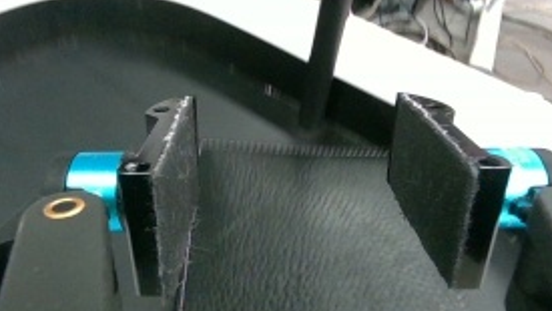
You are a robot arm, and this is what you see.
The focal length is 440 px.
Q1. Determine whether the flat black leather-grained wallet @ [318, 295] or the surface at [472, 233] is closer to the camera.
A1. the surface at [472, 233]

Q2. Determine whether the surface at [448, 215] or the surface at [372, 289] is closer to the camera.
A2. the surface at [448, 215]

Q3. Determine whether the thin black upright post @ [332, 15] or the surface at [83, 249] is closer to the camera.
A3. the surface at [83, 249]

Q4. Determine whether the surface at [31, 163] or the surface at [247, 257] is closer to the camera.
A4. the surface at [247, 257]

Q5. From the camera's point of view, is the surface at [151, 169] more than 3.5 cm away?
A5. yep

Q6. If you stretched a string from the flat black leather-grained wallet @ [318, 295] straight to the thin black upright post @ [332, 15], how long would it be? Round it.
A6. 10 cm

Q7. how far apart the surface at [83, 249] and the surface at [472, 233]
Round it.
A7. 7 cm

